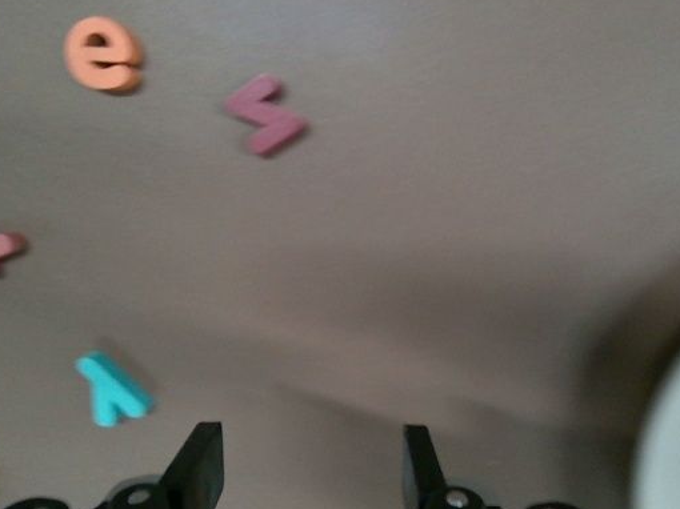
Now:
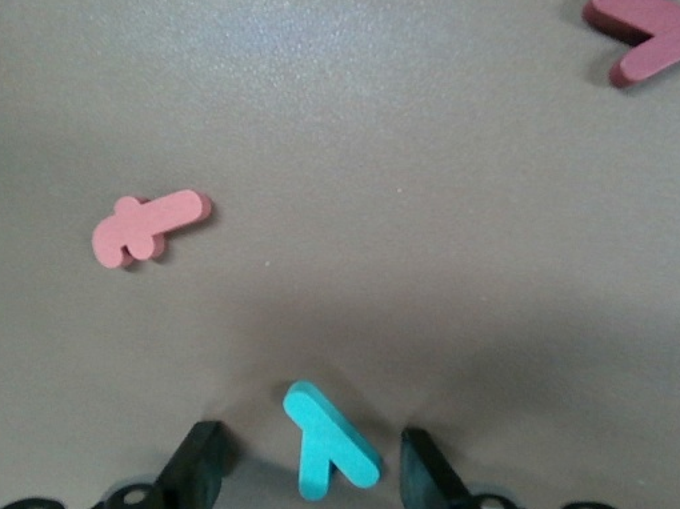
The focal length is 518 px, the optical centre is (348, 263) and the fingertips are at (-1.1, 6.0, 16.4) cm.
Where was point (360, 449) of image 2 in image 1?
[131, 393]
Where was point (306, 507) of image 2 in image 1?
[104, 432]
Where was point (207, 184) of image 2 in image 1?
[19, 227]
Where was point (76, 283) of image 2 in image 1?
out of view
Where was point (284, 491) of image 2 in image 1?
[84, 421]
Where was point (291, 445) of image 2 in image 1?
[83, 392]
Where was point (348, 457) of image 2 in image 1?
[124, 399]
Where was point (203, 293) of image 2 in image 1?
[25, 297]
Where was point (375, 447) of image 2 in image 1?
[146, 392]
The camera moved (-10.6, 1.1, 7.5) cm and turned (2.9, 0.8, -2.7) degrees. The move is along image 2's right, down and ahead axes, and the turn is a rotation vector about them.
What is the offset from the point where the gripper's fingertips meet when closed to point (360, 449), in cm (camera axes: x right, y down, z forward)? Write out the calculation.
Match in image 1: (131, 393)
Lens distortion: small
Without the rotation = (131, 393) rotated by (-2.9, -0.8, 2.7) degrees = (113, 411)
Disparity in x = 113 - 360 = -247 px
Pixels from centre = 113 - 348 = -235 px
Depth = (focal length × move right - pixels from centre × move ahead) / disparity = (518 × (-10.6) - (-235) × 7.5) / (-247) = (-5490.8 - (-1762.5)) / (-247) = -3728.3 / (-247) = 15.1 cm
Right of the camera = (x - centre x) × depth / focal length = (360 - 348) × 15.1 / 518 = 0.3 cm
Down from the camera = (y - centre y) × depth / focal length = (449 - 263) × 15.1 / 518 = 5.4 cm
From the fingertips = (right, down, depth) - fingertips = (0.3, 5.4, 15.1) - (-1.1, 6.0, 16.4) = (1.4, -0.6, -1.3) cm
Between the fingers? yes
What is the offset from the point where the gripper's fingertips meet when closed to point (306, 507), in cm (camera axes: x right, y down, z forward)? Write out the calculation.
Match in image 1: (104, 432)
Lens distortion: small
Without the rotation = (104, 432) rotated by (-2.9, -0.8, 2.7) degrees = (82, 451)
Disparity in x = 82 - 306 = -224 px
Pixels from centre = 82 - 348 = -266 px
Depth = (focal length × move right - pixels from centre × move ahead) / disparity = (518 × (-10.6) - (-266) × 7.5) / (-224) = (-5490.8 - (-1995)) / (-224) = -3495.8 / (-224) = 15.6 cm
Right of the camera = (x - centre x) × depth / focal length = (306 - 348) × 15.6 / 518 = -1.3 cm
Down from the camera = (y - centre y) × depth / focal length = (507 - 263) × 15.6 / 518 = 7.3 cm
From the fingertips = (right, down, depth) - fingertips = (-1.3, 7.3, 15.6) - (-1.1, 6.0, 16.4) = (-0.2, 1.3, -0.8) cm
Between the fingers? maybe
